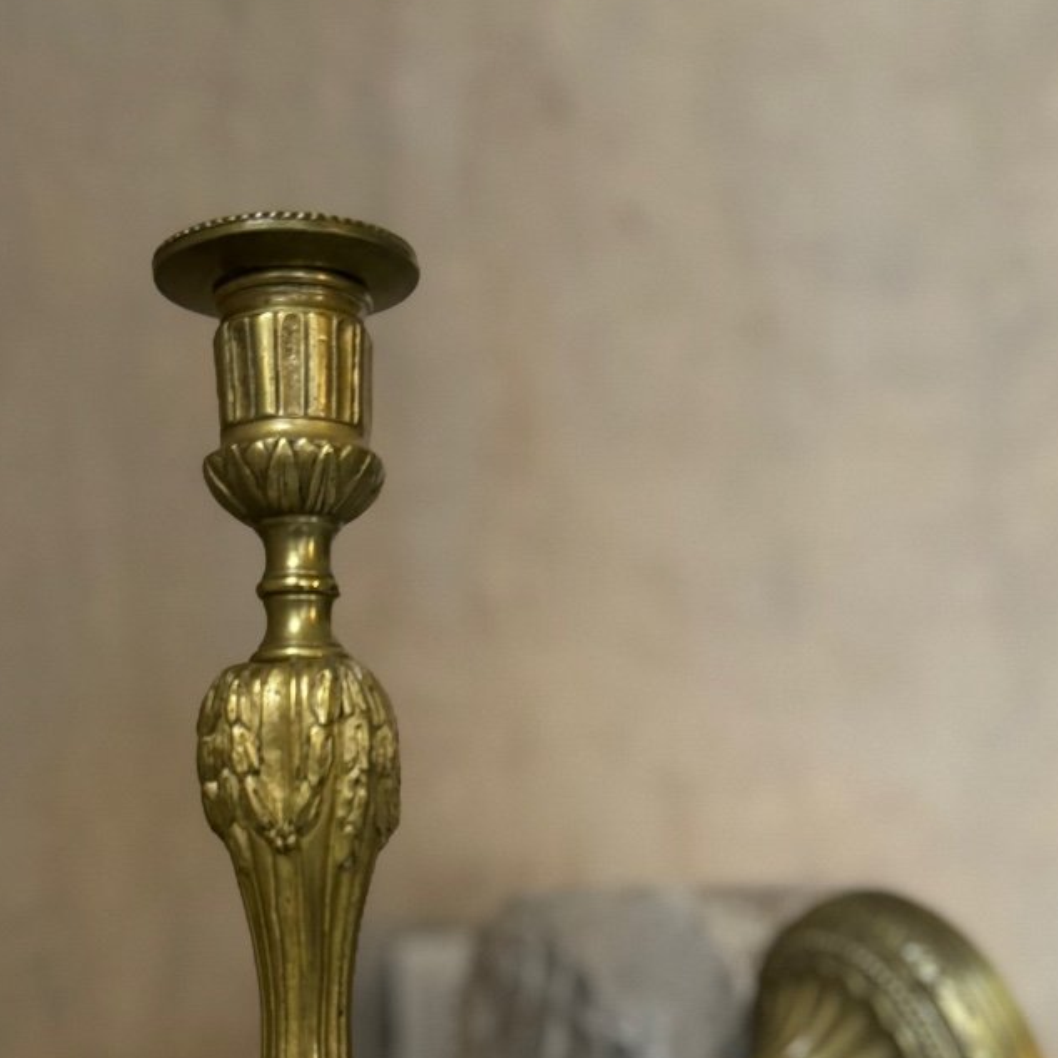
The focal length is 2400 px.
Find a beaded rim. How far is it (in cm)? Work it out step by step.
Position in the image: (281, 246)
Opposite edges: (152, 257), (411, 251)
Size in pixels = √((411 - 152)² + (257 - 251)²) = 259 px
True size ≈ 4.7 cm
Distance from the camera = focal length · true size / size in pixels = 2400 · 4.7 / 259 = 43.6 cm
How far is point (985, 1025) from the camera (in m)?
0.608
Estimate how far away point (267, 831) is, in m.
0.439
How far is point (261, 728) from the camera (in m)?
0.436
